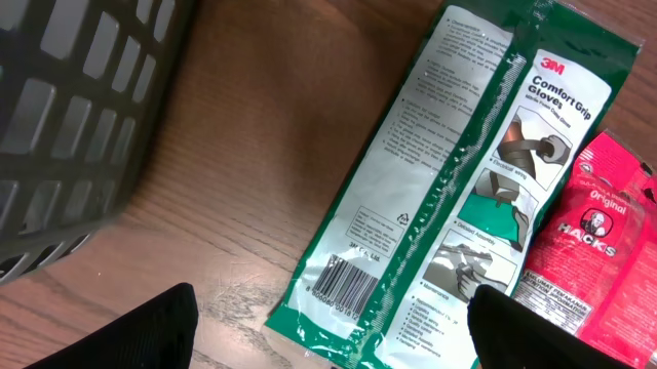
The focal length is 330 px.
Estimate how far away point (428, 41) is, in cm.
23.1
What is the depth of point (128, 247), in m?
0.23
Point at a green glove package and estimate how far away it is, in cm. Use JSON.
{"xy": [518, 72], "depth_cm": 22.2}
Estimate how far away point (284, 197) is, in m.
0.23
